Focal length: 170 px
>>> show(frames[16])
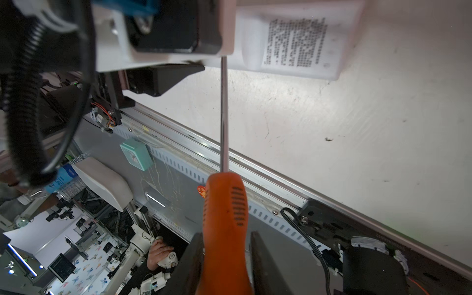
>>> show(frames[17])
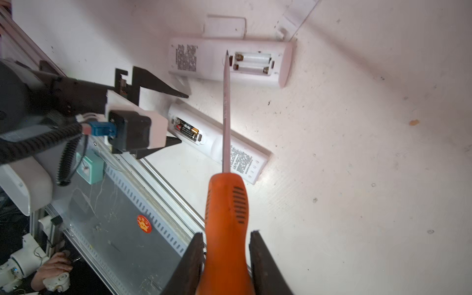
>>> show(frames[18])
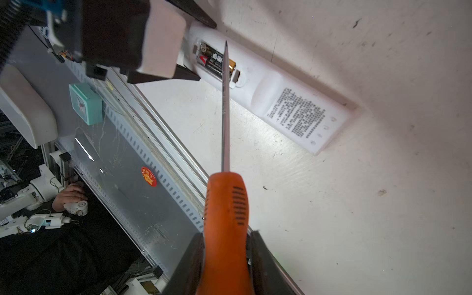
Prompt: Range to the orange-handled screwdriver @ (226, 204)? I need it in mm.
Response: 71 mm

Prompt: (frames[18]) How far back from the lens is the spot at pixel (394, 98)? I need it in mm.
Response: 133 mm

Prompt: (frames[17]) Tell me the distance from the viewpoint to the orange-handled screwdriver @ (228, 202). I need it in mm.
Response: 79 mm

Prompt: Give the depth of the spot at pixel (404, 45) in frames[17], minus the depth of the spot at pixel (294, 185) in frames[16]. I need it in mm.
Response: -73 mm

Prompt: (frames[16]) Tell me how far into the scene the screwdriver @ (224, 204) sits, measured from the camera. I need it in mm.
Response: 78 mm

